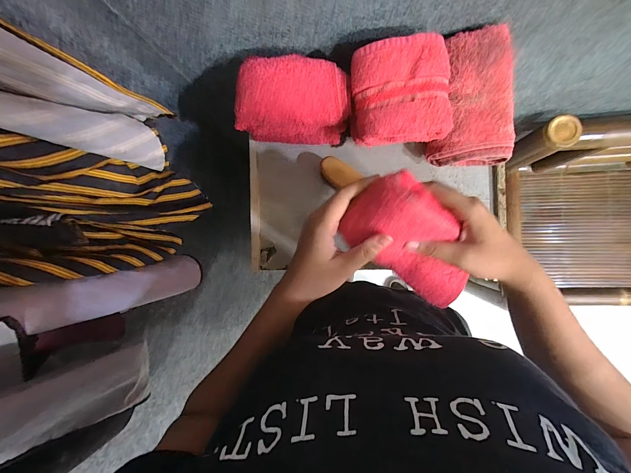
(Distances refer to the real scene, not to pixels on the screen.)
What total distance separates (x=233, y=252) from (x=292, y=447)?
622mm

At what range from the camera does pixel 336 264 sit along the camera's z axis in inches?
10.91

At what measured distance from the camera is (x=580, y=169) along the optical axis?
0.895 m

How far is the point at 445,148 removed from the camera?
41.1 centimetres

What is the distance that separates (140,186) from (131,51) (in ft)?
0.931

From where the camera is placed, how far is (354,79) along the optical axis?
1.271ft

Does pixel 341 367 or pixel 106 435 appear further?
pixel 106 435

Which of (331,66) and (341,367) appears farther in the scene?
(331,66)

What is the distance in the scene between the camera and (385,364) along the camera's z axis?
0.221m

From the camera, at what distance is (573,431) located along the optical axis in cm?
17.4

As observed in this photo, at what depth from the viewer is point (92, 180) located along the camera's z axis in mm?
258

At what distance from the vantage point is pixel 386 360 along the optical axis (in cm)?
22.5

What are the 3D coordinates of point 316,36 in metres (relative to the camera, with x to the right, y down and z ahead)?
(0.002, -0.284, 0.414)

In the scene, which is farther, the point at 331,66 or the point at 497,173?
the point at 497,173

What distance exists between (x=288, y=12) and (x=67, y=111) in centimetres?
29.3

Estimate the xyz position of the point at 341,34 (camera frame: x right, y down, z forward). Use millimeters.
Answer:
(37, -285, 411)

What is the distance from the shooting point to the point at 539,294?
0.278 m

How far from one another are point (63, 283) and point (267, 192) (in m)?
0.311

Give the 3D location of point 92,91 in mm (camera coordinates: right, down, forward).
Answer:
(-168, -109, 220)

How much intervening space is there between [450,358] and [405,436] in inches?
2.89

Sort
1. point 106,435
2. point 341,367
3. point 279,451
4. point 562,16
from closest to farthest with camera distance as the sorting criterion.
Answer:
point 279,451 → point 341,367 → point 106,435 → point 562,16

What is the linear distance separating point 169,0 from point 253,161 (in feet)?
0.730

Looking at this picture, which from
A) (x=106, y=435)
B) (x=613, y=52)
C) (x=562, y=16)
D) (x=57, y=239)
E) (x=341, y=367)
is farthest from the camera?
(x=613, y=52)
